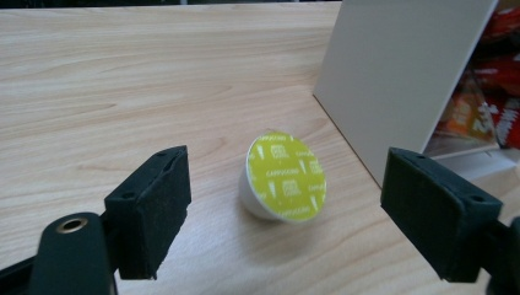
[request] Judging by the image, how wide do you think the coffee capsule is?
[reply] 0.050 m.
